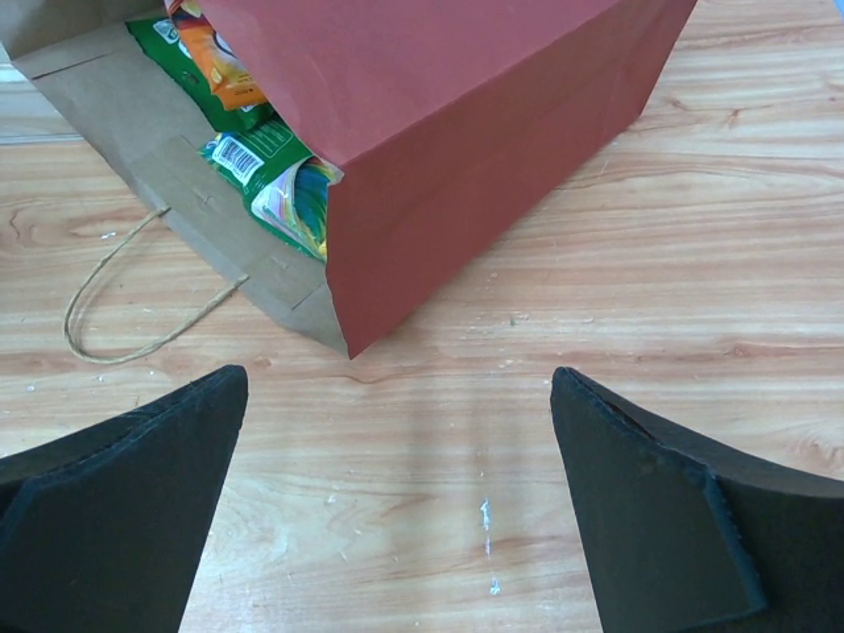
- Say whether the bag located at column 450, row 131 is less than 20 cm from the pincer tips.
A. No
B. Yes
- B. Yes
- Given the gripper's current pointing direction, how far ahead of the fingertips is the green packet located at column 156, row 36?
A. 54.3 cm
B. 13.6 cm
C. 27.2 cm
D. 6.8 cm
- C. 27.2 cm
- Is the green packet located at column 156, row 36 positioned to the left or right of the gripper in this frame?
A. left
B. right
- A. left
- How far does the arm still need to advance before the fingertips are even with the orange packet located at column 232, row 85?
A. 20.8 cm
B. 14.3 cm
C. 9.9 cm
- A. 20.8 cm
